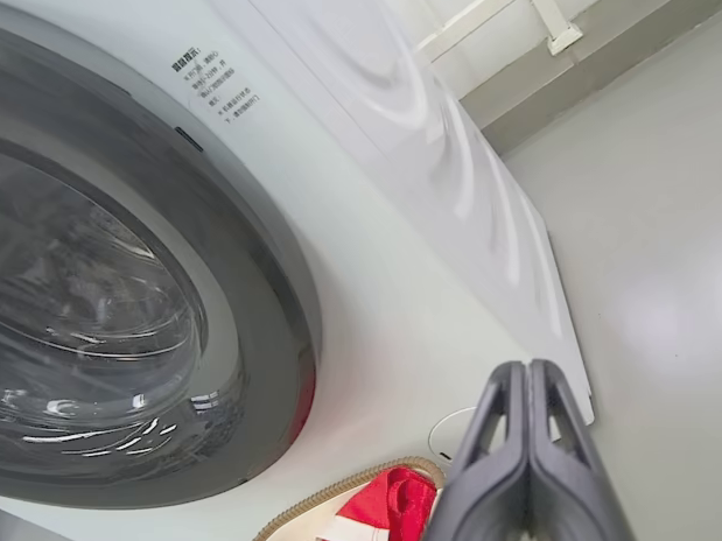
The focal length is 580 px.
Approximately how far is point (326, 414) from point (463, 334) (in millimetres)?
164

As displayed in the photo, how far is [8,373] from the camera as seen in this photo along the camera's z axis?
2.025ft

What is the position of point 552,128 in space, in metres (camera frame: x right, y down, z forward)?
(0.361, -0.277, 1.065)

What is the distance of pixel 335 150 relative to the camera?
0.404 meters

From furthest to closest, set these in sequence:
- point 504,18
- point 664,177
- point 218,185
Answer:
point 504,18 > point 664,177 > point 218,185

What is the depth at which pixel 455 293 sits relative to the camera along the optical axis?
46.0 centimetres

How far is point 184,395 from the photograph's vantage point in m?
0.555

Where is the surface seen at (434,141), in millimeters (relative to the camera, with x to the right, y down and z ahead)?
(71, -130, 577)

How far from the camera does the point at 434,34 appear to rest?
1.149 meters

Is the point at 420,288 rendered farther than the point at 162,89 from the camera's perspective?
Yes

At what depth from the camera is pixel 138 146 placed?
1.210 ft

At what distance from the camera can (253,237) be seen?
1.340 feet

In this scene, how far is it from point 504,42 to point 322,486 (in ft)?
3.143

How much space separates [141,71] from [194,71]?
0.031 meters

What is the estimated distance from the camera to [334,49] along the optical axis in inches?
18.86

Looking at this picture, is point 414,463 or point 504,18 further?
point 504,18

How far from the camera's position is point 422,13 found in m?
1.169

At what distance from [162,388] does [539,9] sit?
937 millimetres

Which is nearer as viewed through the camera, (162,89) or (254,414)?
(162,89)

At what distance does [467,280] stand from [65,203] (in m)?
0.293

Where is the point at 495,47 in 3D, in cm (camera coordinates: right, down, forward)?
(27.5, -47.4, 118.7)

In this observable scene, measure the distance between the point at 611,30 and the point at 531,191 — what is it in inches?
14.30

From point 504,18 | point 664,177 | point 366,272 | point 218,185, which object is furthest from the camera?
point 504,18
